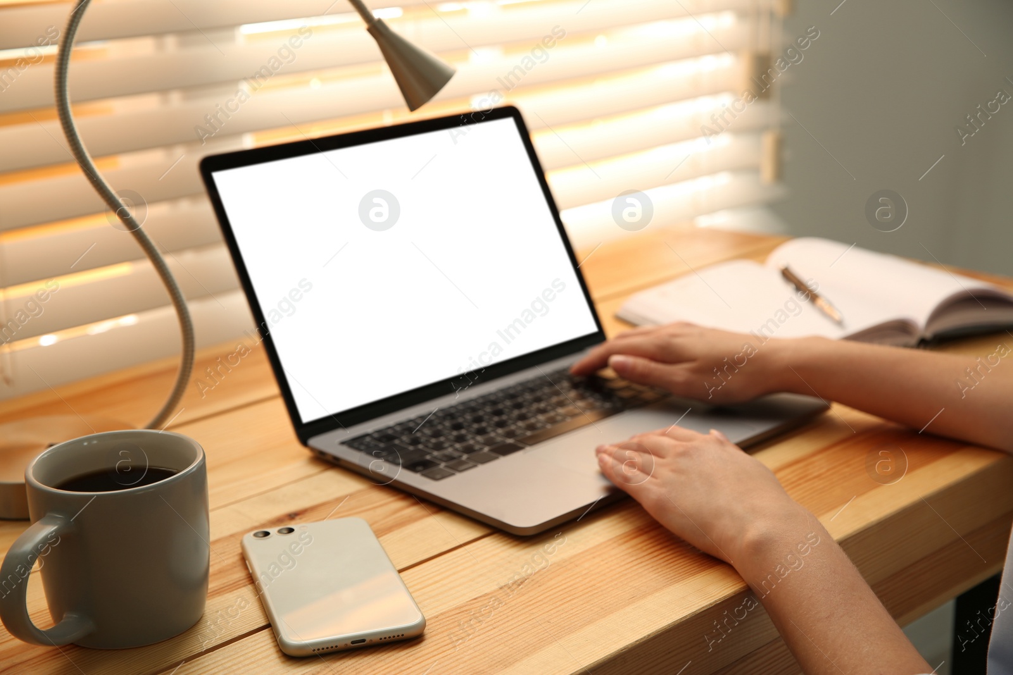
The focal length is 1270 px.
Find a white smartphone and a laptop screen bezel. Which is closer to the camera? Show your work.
White smartphone: pixel (329, 587), depth ≈ 63.4 cm
Laptop screen bezel: pixel (362, 140), depth ≈ 84.3 cm
Comparison: 63.4 < 84.3
Closer to the camera: white smartphone
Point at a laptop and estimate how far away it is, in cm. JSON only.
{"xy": [439, 320], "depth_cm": 83.4}
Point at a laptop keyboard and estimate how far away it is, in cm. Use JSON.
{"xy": [501, 423], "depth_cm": 78.3}
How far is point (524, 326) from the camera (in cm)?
86.8
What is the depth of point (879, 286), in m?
0.961
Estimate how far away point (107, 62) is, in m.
0.911
